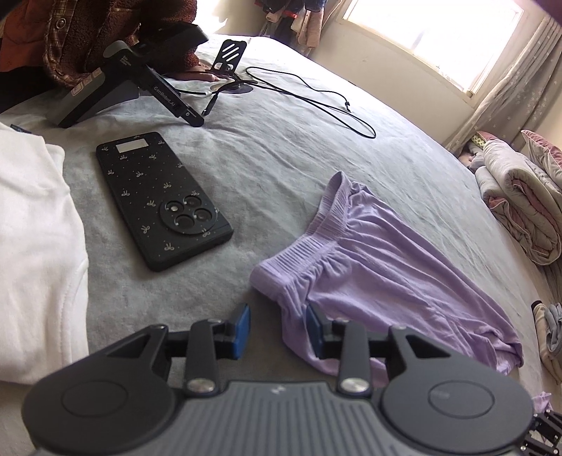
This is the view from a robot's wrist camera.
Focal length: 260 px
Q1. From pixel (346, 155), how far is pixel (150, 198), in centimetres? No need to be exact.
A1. about 33 cm

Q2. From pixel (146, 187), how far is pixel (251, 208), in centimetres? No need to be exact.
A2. about 10 cm

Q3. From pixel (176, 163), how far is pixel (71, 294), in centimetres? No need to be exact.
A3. about 16 cm

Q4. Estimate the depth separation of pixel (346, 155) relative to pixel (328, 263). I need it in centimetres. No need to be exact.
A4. about 21 cm

